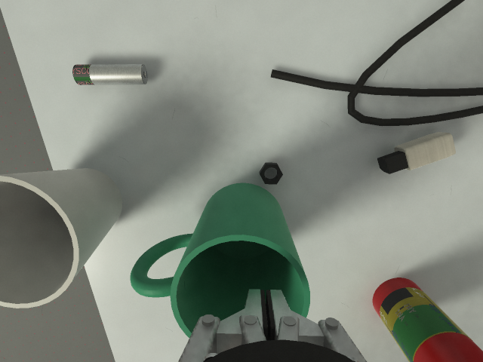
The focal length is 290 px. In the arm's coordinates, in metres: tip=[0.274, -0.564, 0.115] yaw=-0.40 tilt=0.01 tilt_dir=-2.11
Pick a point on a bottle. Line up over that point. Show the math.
Bottle: pixel (422, 325)
Where the gripper would land: (256, 215)
Gap right in the image ≈ 0.116 m
Gap up in the image ≈ -0.059 m
Image right, in the arm's axes = (cos(yaw), sin(yaw)) = (cos(-0.40), sin(-0.40)) = (0.921, -0.389)
Image up, in the arm's axes = (-sin(yaw), cos(yaw)) = (0.389, 0.921)
Move = gap right × image right + gap up × image up = 0.116 × (0.921, -0.389) + (-0.059) × (0.389, 0.921) = (0.084, -0.099) m
Target = tip + move = (0.274, -0.564) + (0.084, -0.099) = (0.358, -0.663) m
Distance to move = √(0.084² + (-0.099)²) = 0.130 m
Lined up to begin with (within 0.02 m)? 0.130 ≥ 0.02, so no
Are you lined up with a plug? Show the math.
Plug: pixel (418, 152)
Where the gripper would land: (256, 215)
Gap right in the image ≈ 0.116 m
Gap up in the image ≈ 0.057 m
Image right, in the arm's axes = (cos(yaw), sin(yaw)) = (cos(-0.40), sin(-0.40)) = (0.921, -0.389)
Image up, in the arm's axes = (-sin(yaw), cos(yaw)) = (0.389, 0.921)
Move = gap right × image right + gap up × image up = 0.116 × (0.921, -0.389) + 0.057 × (0.389, 0.921) = (0.129, 0.007) m
Target = tip + move = (0.274, -0.564) + (0.129, 0.007) = (0.403, -0.557) m
Distance to move = √(0.129² + 0.007²) = 0.129 m
Lined up (within 0.02 m)? 0.129 ≥ 0.02, so no
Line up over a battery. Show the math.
Battery: pixel (110, 74)
Where the gripper would land: (256, 215)
Gap right in the image ≈ -0.108 m
Gap up in the image ≈ 0.107 m
Image right, in the arm's axes = (cos(yaw), sin(yaw)) = (cos(-0.40), sin(-0.40)) = (0.921, -0.389)
Image up, in the arm's axes = (-sin(yaw), cos(yaw)) = (0.389, 0.921)
Move = gap right × image right + gap up × image up = -0.108 × (0.921, -0.389) + 0.107 × (0.389, 0.921) = (-0.058, 0.141) m
Target = tip + move = (0.274, -0.564) + (-0.058, 0.141) = (0.216, -0.423) m
Distance to move = √((-0.058)² + 0.141²) = 0.152 m
Lined up to begin with (within 0.02 m)? 0.152 ≥ 0.02, so no
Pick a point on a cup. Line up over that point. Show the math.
Cup: pixel (46, 234)
Where the gripper would land: (256, 215)
Gap right in the image ≈ -0.161 m
Gap up in the image ≈ -0.012 m
Image right, in the arm's axes = (cos(yaw), sin(yaw)) = (cos(-0.40), sin(-0.40)) = (0.921, -0.389)
Image up, in the arm's axes = (-sin(yaw), cos(yaw)) = (0.389, 0.921)
Move = gap right × image right + gap up × image up = -0.161 × (0.921, -0.389) + (-0.012) × (0.389, 0.921) = (-0.153, 0.052) m
Target = tip + move = (0.274, -0.564) + (-0.153, 0.052) = (0.121, -0.512) m
Distance to move = √((-0.153)² + 0.052²) = 0.162 m
Lined up to begin with (within 0.02 m)? 0.162 ≥ 0.02, so no
